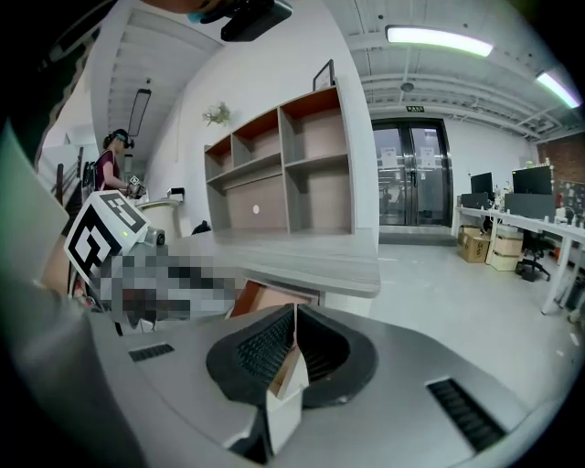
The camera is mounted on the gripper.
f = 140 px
point 216,307 observed depth (centimetres): 13
point 194,222 depth estimate (centimetres): 130
d(point 194,222, point 289,279) (centimetres): 154
depth of point 289,279 (centimetres): 21
